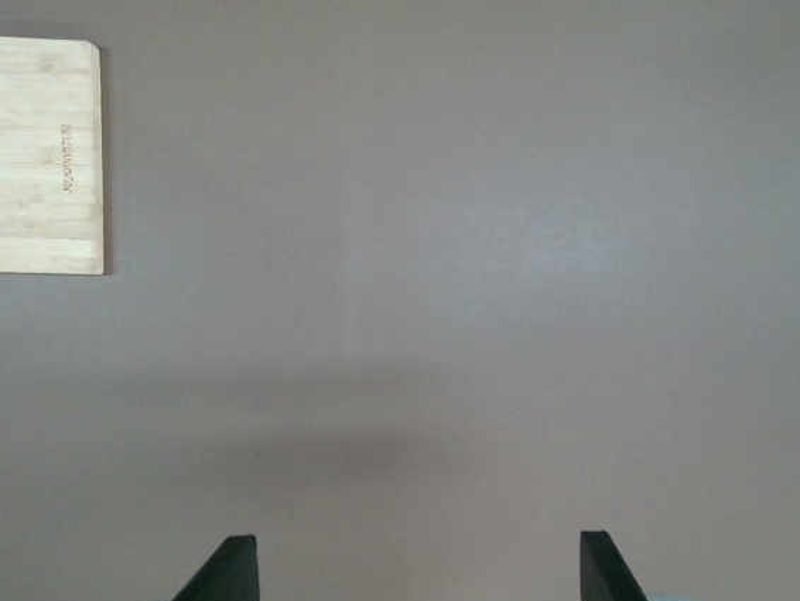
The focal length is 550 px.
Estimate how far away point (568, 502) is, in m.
0.626
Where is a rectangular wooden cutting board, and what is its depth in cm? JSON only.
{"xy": [51, 173], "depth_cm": 57.3}
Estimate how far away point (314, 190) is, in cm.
59.0
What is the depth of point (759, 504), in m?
0.628
